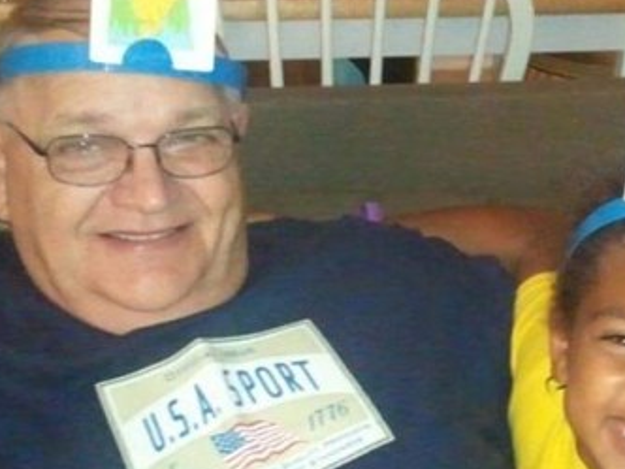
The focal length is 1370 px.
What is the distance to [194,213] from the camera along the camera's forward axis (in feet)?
4.21

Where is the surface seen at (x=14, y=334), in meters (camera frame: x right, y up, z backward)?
(-0.27, -0.09, -1.25)

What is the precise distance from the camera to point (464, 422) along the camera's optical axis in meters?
1.28

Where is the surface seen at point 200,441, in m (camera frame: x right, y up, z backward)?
(-0.10, -0.18, -1.18)

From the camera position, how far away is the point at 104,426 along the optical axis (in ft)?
3.87

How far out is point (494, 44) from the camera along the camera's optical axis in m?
2.73

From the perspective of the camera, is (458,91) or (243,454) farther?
(458,91)

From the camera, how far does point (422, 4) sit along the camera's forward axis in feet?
6.98

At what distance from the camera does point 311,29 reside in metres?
2.20

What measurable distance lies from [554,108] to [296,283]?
51 cm

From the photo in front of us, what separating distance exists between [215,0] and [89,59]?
129 millimetres

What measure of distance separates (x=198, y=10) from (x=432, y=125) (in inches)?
18.6

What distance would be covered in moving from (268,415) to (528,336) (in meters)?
0.29

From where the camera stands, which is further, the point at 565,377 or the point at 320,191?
the point at 320,191

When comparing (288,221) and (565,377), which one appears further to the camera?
(288,221)

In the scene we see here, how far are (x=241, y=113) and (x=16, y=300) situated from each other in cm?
29

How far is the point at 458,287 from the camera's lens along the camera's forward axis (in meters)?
1.38

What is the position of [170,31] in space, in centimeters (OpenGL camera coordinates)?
(-13, 18, -125)

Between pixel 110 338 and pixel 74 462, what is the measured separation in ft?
0.48

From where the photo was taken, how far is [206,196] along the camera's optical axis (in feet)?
4.23

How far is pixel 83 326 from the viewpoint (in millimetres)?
1282
